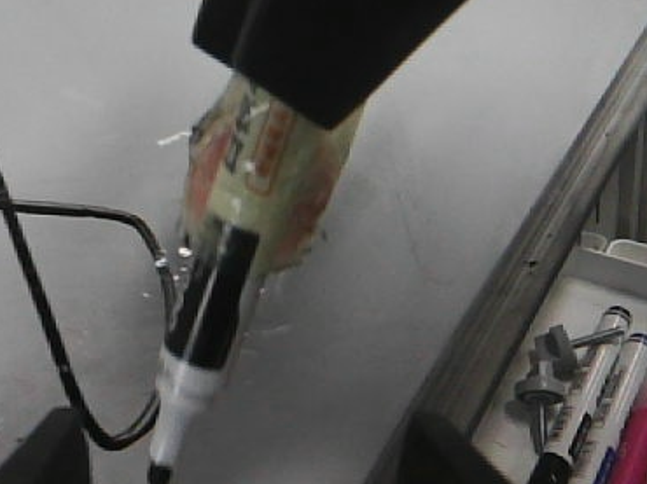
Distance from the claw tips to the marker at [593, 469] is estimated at 349 millimeters.
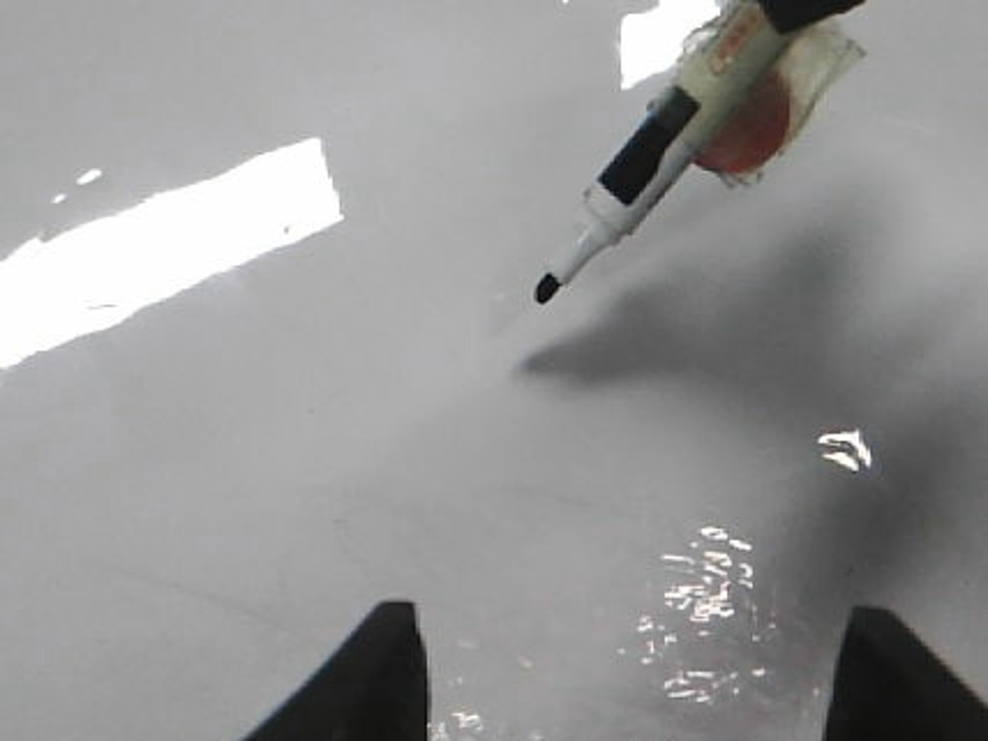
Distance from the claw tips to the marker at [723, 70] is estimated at 169 millimeters.
